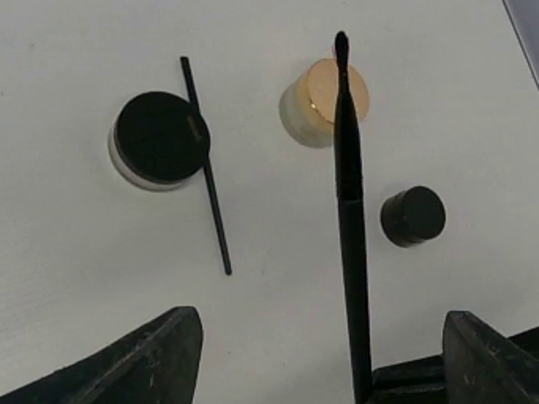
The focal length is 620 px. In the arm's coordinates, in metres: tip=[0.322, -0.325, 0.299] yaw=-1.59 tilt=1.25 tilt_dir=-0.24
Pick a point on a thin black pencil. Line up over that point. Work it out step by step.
Thin black pencil: pixel (207, 166)
Spot straight below the gripper: (85, 391)
Offset right in the image ≈ 0.062 m
Offset up in the image ≈ 0.158 m
Image right, in the arm's axes = (cos(yaw), sin(yaw)) = (cos(-1.59), sin(-1.59)) = (-0.019, -1.000)
Image up, in the arm's axes = (-sin(yaw), cos(yaw)) = (1.000, -0.019)
Move = offset right * image right + offset up * image up = 0.062 * (-0.019, -1.000) + 0.158 * (1.000, -0.019) = (0.157, -0.065) m
Goal = tip + move = (0.322, -0.325) + (0.157, -0.065) = (0.479, -0.390) m
Distance to move = sqrt(0.157^2 + (-0.065)^2) = 0.170 m
Lined up to begin with (within 0.02 m)? 0.170 >= 0.02, so no
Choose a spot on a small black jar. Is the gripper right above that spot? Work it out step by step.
Small black jar: pixel (413, 215)
Spot straight below the gripper: (85, 391)
Offset right in the image ≈ 0.221 m
Offset up in the image ≈ 0.144 m
Image right, in the arm's axes = (cos(yaw), sin(yaw)) = (cos(-1.59), sin(-1.59)) = (-0.019, -1.000)
Image up, in the arm's axes = (-sin(yaw), cos(yaw)) = (1.000, -0.019)
Move = offset right * image right + offset up * image up = 0.221 * (-0.019, -1.000) + 0.144 * (1.000, -0.019) = (0.140, -0.224) m
Goal = tip + move = (0.322, -0.325) + (0.140, -0.224) = (0.462, -0.549) m
Distance to move = sqrt(0.140^2 + (-0.224)^2) = 0.264 m
Lined up (within 0.02 m)? 0.264 >= 0.02, so no
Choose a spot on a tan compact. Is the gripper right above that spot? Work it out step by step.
Tan compact: pixel (323, 103)
Spot straight below the gripper: (85, 391)
Offset right in the image ≈ 0.127 m
Offset up in the image ≈ 0.206 m
Image right, in the arm's axes = (cos(yaw), sin(yaw)) = (cos(-1.59), sin(-1.59)) = (-0.019, -1.000)
Image up, in the arm's axes = (-sin(yaw), cos(yaw)) = (1.000, -0.019)
Move = offset right * image right + offset up * image up = 0.127 * (-0.019, -1.000) + 0.206 * (1.000, -0.019) = (0.204, -0.131) m
Goal = tip + move = (0.322, -0.325) + (0.204, -0.131) = (0.526, -0.456) m
Distance to move = sqrt(0.204^2 + (-0.131)^2) = 0.242 m
Lined up (within 0.02 m)? 0.242 >= 0.02, so no
